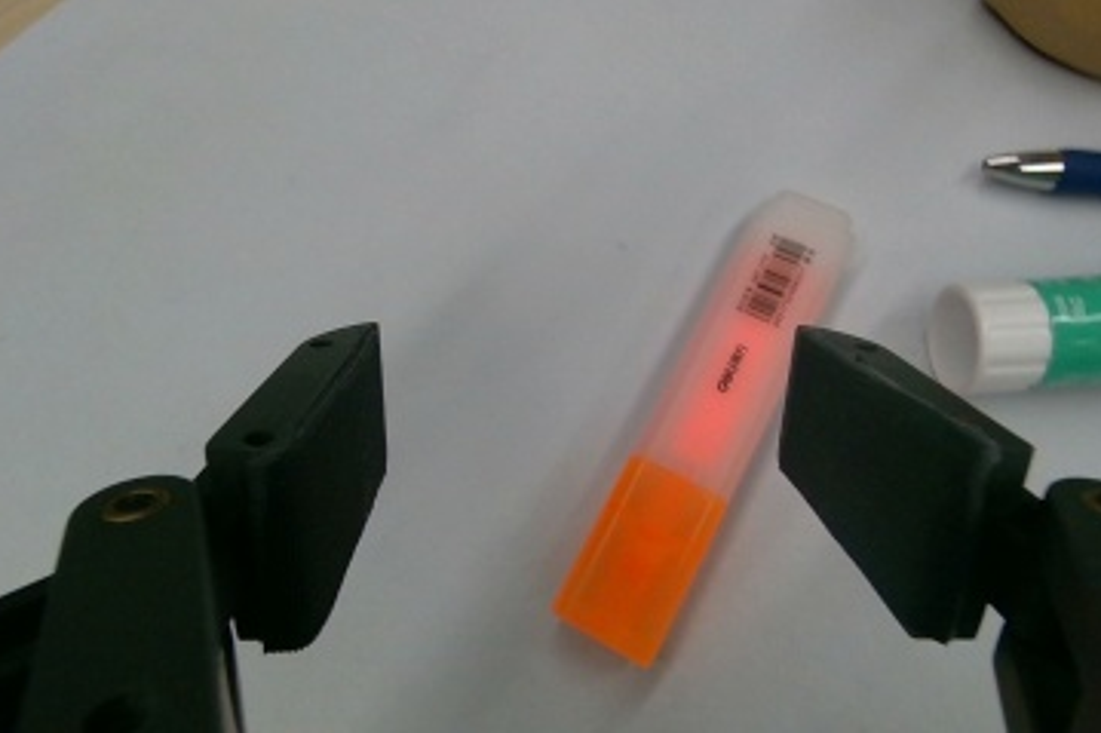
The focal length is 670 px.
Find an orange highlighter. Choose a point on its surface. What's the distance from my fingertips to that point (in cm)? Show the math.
Where the fingertips would meet: at (602, 376), depth: about 11.2 cm
Orange highlighter: at (627, 587), depth: about 14.2 cm
Forward = object depth - fingertip depth = 14.2 - 11.2 = 3.0 cm
Right of the fingertips: about 0.8 cm
Down from the fingertips: about 4.6 cm
Straight-line distance = sqrt(forward^2 + right^2 + down^2) = sqrt(3.0^2 + 0.8^2 + 4.6^2) = 5.5 cm
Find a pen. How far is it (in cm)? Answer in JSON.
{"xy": [1056, 173], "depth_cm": 16.6}
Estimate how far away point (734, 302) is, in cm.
16.0
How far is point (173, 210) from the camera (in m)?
0.204
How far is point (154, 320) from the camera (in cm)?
19.2
